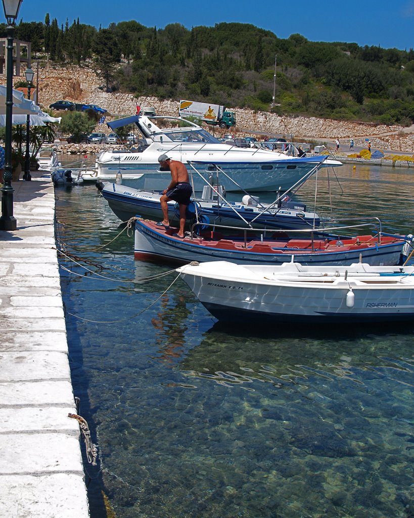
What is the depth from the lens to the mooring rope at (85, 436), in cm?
364.6
